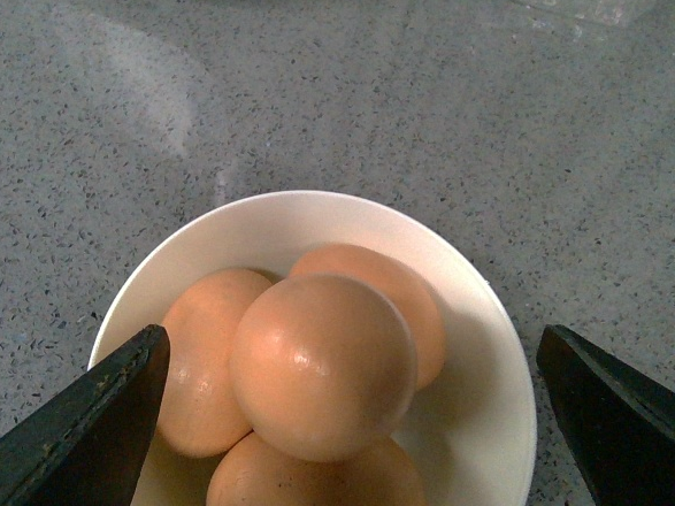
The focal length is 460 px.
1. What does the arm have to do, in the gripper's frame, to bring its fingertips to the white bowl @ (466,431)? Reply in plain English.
Using the gripper's own axes, the move from the fingertips to the white bowl @ (466,431) is 1.5 in to the right, 1.9 in down and 0.5 in forward.
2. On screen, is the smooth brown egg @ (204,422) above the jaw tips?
No.
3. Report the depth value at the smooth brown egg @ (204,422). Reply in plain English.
The estimated depth of the smooth brown egg @ (204,422) from the camera is 4.8 in.
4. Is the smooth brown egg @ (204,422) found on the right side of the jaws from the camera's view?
No.
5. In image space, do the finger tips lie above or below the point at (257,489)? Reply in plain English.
In the 2D image, the finger tips are above the point at (257,489).
